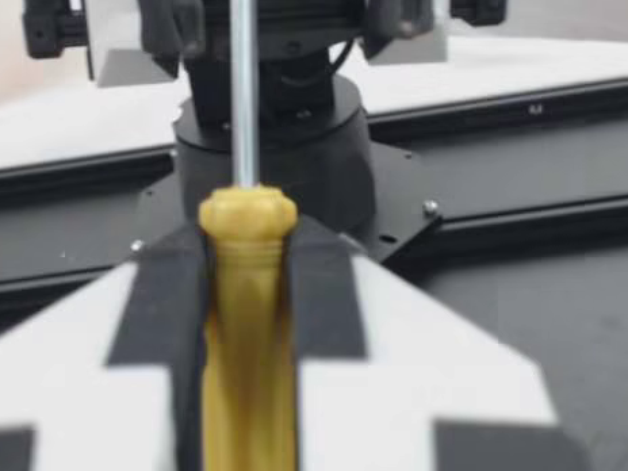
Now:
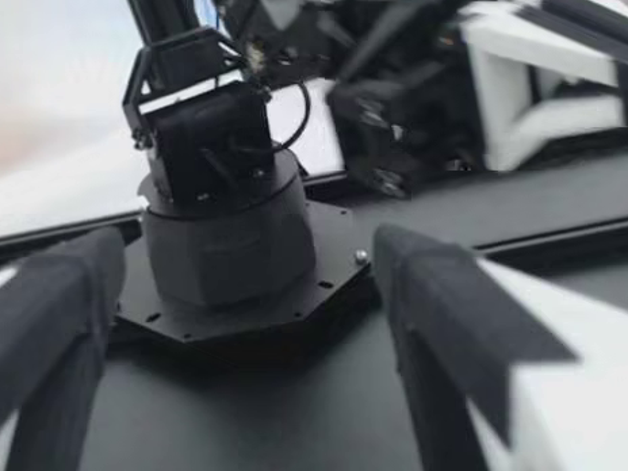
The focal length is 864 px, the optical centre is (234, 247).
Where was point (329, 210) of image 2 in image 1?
[393, 153]
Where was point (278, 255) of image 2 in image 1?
[334, 201]
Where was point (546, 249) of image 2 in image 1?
out of view
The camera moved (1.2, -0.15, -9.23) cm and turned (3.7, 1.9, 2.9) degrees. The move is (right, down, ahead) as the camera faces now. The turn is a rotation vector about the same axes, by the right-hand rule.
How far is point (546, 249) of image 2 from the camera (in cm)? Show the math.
Same point in image 1: out of view, so can't triangulate
Estimated depth ≈ 66.8 cm
